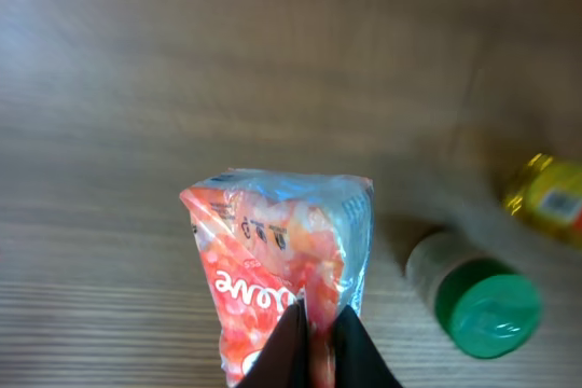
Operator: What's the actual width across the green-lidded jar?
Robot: 0.061 m
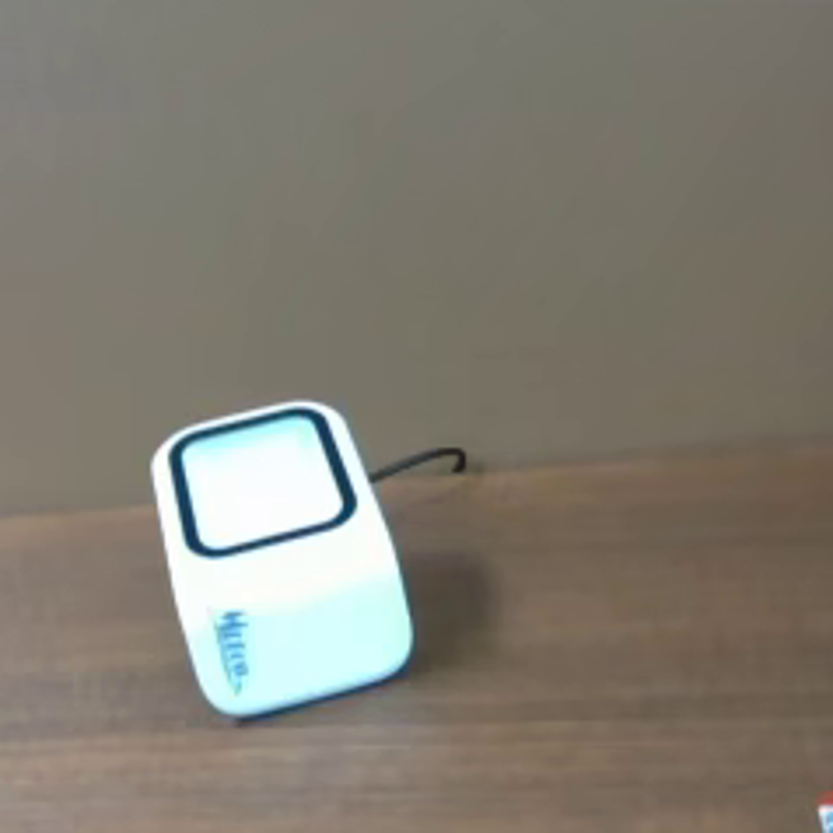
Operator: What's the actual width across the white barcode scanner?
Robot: 0.088 m
